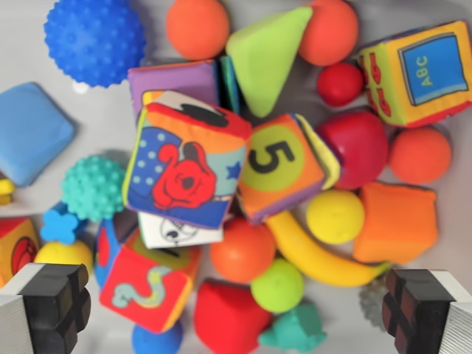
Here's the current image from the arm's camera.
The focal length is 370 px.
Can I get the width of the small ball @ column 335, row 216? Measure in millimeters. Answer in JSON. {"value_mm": 62}
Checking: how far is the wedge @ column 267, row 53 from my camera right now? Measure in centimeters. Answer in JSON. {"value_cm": 31.4}
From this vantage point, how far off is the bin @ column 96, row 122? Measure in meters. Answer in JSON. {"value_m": 0.416}
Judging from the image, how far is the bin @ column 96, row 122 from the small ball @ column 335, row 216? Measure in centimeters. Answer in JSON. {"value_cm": 27.9}
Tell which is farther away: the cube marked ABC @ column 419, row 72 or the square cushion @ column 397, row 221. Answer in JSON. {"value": "square cushion"}
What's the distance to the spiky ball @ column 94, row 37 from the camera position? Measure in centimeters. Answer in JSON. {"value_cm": 31.6}
